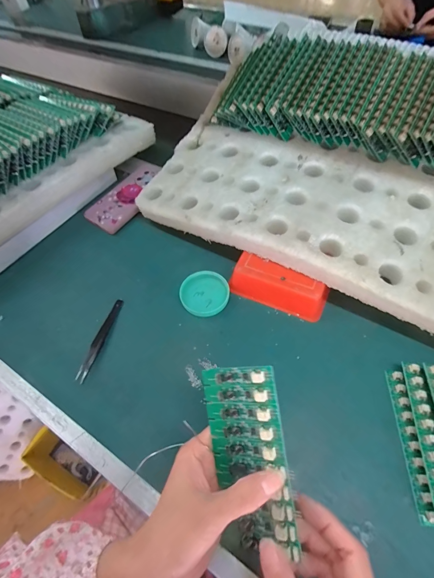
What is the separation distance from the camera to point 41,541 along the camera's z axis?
230 millimetres

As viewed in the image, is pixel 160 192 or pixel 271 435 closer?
pixel 271 435

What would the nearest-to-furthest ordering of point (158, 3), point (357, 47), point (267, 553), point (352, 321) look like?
point (267, 553), point (352, 321), point (357, 47), point (158, 3)

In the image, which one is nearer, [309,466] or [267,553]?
[267,553]

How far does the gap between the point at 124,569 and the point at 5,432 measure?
88.0 cm

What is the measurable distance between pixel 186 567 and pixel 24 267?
444 mm

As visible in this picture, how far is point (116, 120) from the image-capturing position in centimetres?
51.7

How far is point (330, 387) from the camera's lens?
0.33 meters

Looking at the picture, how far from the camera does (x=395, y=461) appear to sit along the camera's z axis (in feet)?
0.94

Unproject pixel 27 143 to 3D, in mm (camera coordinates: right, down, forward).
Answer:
(-271, -209, 421)

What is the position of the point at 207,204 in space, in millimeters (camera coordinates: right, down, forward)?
(-14, -120, 416)

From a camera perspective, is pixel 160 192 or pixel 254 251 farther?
pixel 160 192

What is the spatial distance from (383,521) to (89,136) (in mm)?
637

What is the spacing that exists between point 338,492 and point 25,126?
612 mm

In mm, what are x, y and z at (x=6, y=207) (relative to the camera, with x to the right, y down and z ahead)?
(-299, -116, 419)

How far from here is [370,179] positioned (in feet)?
1.30

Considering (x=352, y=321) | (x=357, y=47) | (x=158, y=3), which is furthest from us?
(x=158, y=3)

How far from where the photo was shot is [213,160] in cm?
46.8

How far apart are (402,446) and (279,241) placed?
249 millimetres

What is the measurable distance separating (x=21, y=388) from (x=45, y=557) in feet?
0.59

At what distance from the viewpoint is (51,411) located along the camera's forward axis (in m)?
0.33

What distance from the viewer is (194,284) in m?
0.41

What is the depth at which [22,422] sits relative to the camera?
0.88 m
